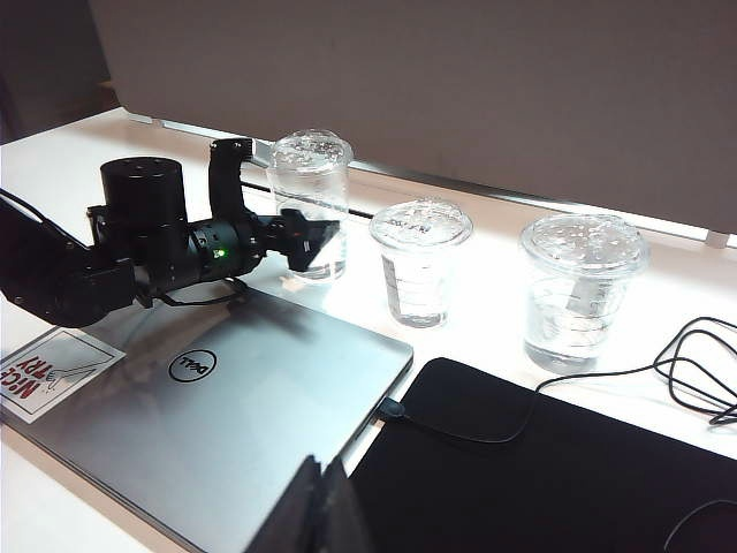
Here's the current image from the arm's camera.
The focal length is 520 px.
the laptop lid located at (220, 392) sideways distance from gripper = Left: 12 centimetres.
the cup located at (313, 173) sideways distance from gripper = Left: 6 centimetres.
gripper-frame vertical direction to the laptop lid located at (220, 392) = Down.
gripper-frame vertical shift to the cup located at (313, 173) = Down: 9 centimetres.
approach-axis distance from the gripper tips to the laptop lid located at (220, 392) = 25 centimetres.
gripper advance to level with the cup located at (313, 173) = 40 centimetres.
